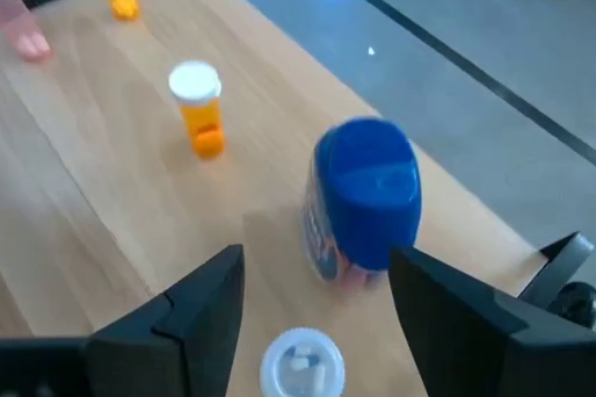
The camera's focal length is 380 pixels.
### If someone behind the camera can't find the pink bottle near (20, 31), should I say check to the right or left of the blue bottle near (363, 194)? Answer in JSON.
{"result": "left"}

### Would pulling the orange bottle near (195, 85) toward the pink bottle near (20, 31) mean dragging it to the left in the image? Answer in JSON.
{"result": "yes"}

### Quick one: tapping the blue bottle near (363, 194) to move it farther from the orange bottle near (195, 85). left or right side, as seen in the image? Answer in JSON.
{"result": "left"}

